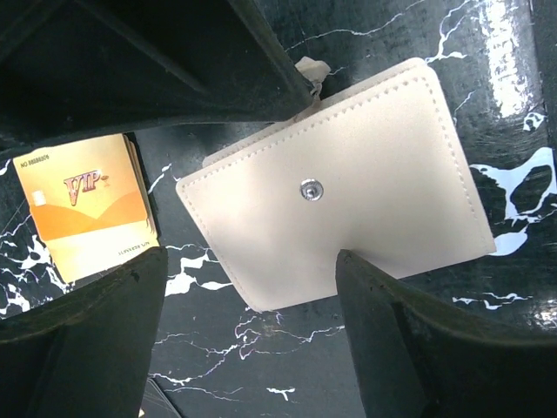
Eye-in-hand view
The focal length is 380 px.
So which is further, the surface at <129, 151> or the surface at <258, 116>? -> the surface at <129, 151>
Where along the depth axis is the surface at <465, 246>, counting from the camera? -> approx. 5.5 inches
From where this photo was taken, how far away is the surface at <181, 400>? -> approx. 9.0 inches
